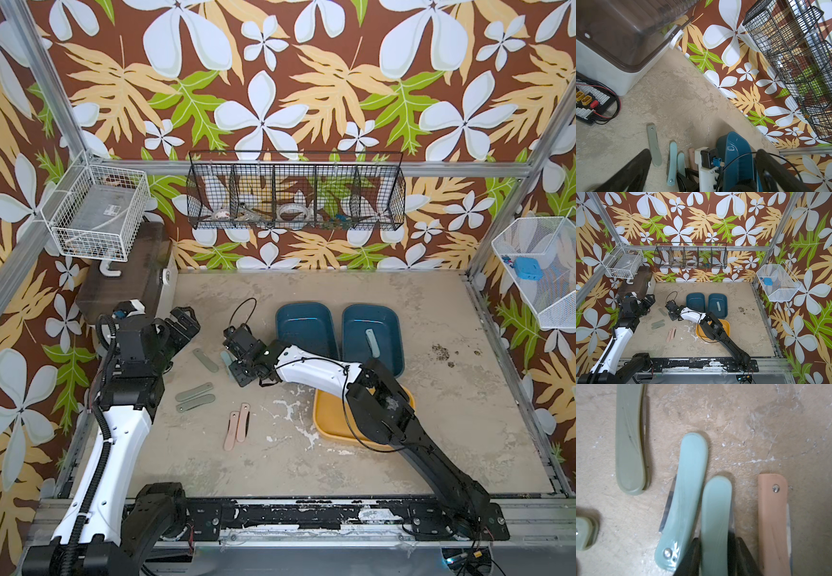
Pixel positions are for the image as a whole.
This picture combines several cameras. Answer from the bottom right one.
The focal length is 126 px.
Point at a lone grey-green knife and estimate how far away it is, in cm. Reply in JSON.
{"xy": [630, 436], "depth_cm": 9.9}
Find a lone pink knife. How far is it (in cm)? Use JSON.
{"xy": [773, 527], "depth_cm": 9.2}
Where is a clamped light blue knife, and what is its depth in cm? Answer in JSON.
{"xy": [715, 510], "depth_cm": 9.2}
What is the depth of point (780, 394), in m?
0.113
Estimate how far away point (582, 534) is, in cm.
9.2
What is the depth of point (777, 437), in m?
0.108
